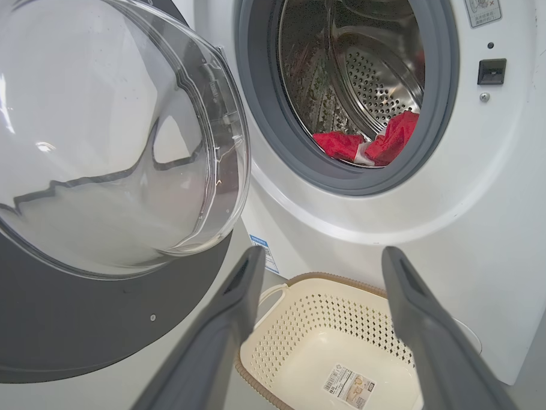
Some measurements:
From the viewpoint of this photo, pixel (130,195) is 265 millimetres away.
The range from the camera to pixel (500,147) is 244 millimetres.
From the lens, pixel (494,198) is about 263 millimetres away.
Pixel (136,73) has a depth from the camera of 266 millimetres.
